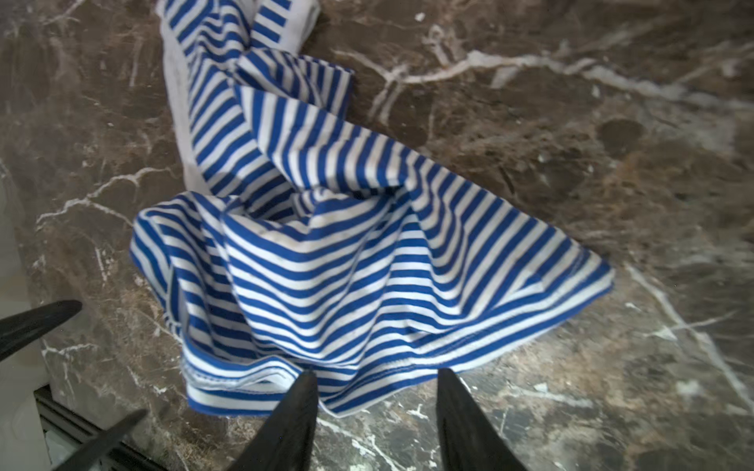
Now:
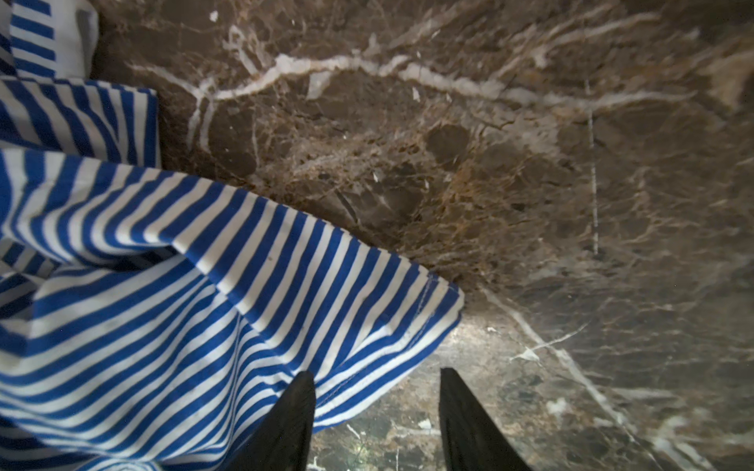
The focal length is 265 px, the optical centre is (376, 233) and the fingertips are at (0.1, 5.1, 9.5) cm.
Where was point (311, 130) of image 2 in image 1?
[487, 114]
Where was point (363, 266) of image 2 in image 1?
[517, 232]
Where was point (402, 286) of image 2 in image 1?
[555, 253]
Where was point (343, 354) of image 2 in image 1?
[493, 302]
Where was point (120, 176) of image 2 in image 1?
[346, 130]
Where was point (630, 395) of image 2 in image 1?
out of view
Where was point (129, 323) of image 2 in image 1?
[352, 237]
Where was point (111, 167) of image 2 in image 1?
[341, 123]
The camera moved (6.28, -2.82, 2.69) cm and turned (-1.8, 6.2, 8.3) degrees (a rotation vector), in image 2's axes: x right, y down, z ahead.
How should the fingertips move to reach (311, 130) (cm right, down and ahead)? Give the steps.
Match in image 1: (487, 114)
Lens distortion: small
Corrected for the turn = (487, 114) rotated by (1.8, -6.2, -8.3) degrees = (438, 96)
Shift in x = 438 - 311 = 127 px
Pixels from centre = 438 - 376 = 62 px
Depth = (focal length * move right - pixels from centre * move ahead) / shift = (265 * 6.28 - 62 * 2.69) / 127 = (1664.2 - 166.78) / 127 = 1497.42 / 127 = 11.8 cm
Right of the camera ~ -2.9 cm
Down from the camera ~ -4.3 cm
From the fingertips = (right, down, depth) - fingertips = (-2.9, -4.3, 11.8) - (0.1, 5.1, 9.5) = (-3.0, -9.4, 2.3) cm
Between the fingers? no
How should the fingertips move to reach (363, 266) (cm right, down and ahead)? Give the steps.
Match in image 1: (517, 232)
Lens distortion: small
Corrected for the turn = (517, 232) rotated by (1.8, -6.2, -8.3) degrees = (480, 207)
Shift in x = 480 - 363 = 117 px
Pixels from centre = 480 - 376 = 104 px
Depth = (focal length * move right - pixels from centre * move ahead) / shift = (265 * 6.28 - 104 * 2.69) / 117 = (1664.2 - 279.76) / 117 = 1384.44 / 117 = 11.8 cm
Right of the camera ~ -0.6 cm
Down from the camera ~ 1.3 cm
From the fingertips = (right, down, depth) - fingertips = (-0.6, 1.3, 11.8) - (0.1, 5.1, 9.5) = (-0.7, -3.8, 2.3) cm
Between the fingers? no
